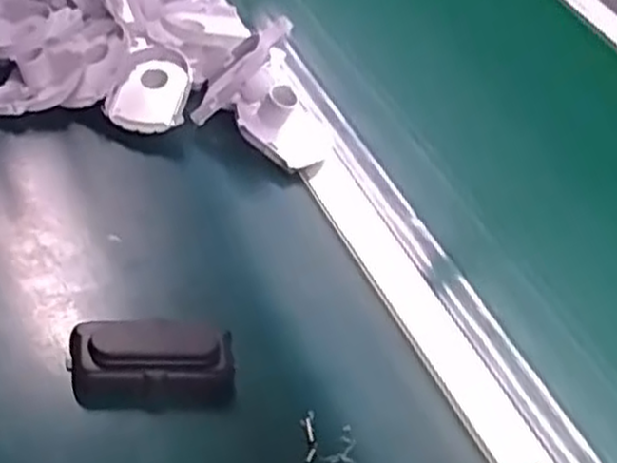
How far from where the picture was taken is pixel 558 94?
153.6 cm

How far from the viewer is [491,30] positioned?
145.5 centimetres

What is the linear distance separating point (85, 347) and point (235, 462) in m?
0.121

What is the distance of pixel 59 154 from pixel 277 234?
19.2 centimetres

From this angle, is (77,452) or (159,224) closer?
(77,452)

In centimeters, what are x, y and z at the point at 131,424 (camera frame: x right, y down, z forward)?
(-11.1, 12.2, 45.9)

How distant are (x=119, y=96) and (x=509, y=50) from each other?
3.216 ft

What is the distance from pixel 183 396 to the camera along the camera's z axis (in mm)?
471

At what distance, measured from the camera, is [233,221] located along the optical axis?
603mm

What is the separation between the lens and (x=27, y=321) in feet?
1.609

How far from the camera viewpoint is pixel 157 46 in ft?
2.167

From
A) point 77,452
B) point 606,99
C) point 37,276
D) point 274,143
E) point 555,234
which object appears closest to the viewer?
point 77,452

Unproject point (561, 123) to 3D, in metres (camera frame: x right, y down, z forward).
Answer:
(0.437, -0.180, 1.551)

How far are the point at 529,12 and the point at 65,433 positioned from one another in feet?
3.883

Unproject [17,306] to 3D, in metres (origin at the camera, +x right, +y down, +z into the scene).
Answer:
(-0.201, 0.050, 0.498)

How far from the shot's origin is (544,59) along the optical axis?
146.9 centimetres

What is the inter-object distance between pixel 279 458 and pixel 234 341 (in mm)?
90

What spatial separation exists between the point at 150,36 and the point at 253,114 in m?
0.112

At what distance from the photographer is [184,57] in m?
0.677

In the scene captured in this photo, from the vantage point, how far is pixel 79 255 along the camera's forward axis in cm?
54.6

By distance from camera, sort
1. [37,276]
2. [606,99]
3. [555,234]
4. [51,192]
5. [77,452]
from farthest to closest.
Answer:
[555,234] > [606,99] > [51,192] > [37,276] > [77,452]

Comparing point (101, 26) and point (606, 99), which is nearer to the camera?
point (101, 26)

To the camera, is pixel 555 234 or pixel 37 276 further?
pixel 555 234
